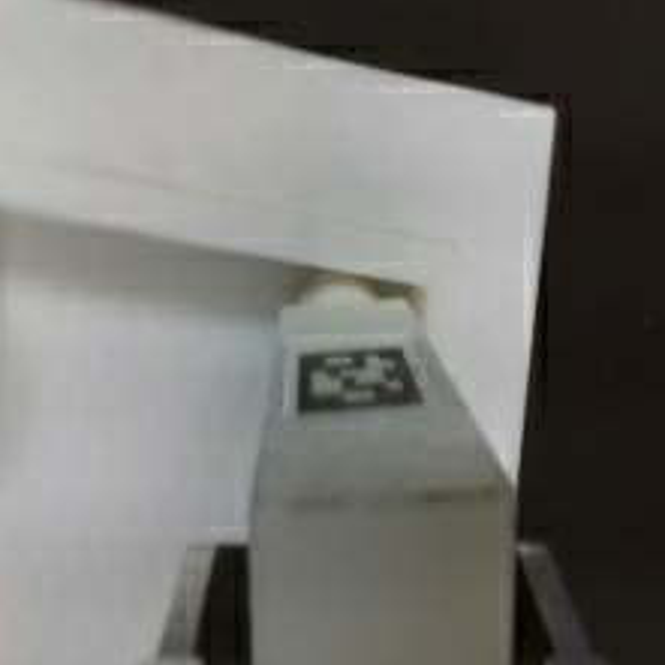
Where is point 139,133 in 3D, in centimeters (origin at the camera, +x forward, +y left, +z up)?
(10.9, 4.4, 2.5)

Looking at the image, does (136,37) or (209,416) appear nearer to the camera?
(136,37)

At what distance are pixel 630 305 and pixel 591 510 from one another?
38 millimetres

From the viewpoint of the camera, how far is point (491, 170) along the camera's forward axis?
0.363 ft

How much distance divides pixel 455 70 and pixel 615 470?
8.7 centimetres

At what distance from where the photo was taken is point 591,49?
5.30 inches

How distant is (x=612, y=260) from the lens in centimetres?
14.2

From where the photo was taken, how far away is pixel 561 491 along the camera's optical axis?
0.150 metres

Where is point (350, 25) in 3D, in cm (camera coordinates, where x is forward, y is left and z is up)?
(13.3, -0.5, 4.8)

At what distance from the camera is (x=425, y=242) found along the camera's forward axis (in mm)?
112

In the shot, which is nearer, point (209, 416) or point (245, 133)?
point (245, 133)

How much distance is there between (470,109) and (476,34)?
0.032 m

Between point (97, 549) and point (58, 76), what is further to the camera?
point (97, 549)

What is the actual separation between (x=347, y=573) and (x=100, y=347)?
0.106 m

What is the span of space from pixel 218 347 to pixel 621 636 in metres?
0.141

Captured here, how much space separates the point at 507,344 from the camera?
0.379 feet

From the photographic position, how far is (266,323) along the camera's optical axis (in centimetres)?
14.1

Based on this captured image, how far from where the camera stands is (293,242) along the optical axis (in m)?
0.113

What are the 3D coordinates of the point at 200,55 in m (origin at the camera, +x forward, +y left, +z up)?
(0.107, 0.030, 0.035)

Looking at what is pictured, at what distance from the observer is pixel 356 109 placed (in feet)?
0.356

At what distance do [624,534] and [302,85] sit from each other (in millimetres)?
129
